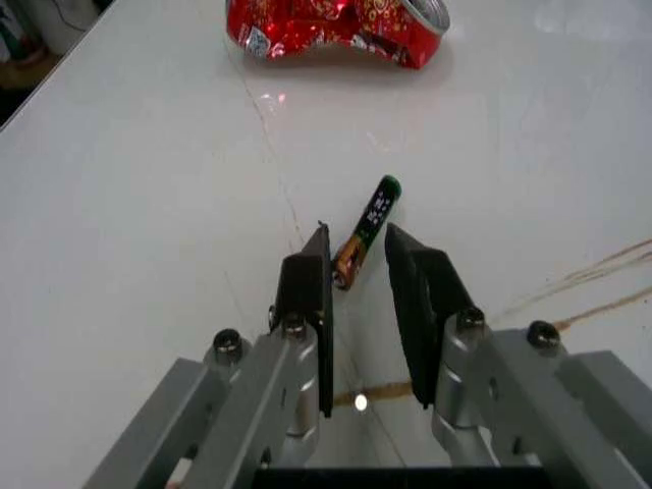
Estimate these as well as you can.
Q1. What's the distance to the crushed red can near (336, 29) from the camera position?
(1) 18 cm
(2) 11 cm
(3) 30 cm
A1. (1)

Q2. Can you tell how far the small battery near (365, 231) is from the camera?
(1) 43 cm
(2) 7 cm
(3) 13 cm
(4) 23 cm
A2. (3)

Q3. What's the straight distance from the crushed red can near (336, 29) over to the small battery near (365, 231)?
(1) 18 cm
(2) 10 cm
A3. (2)

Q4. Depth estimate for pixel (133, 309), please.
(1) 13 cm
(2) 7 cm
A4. (1)

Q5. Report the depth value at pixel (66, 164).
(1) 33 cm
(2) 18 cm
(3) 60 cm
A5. (2)

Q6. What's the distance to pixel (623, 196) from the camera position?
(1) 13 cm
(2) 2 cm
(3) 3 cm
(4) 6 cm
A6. (1)

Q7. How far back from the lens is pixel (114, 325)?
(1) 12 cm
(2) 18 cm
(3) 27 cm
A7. (1)

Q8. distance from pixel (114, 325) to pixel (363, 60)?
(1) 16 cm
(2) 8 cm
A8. (1)

